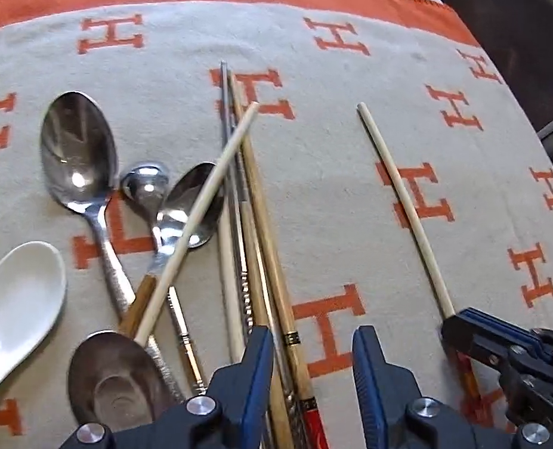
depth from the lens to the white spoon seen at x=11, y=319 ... 129 mm
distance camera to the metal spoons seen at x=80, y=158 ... 158 mm
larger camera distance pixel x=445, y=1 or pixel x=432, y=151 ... Pixel x=445, y=1
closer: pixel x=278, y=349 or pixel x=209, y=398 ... Pixel x=209, y=398
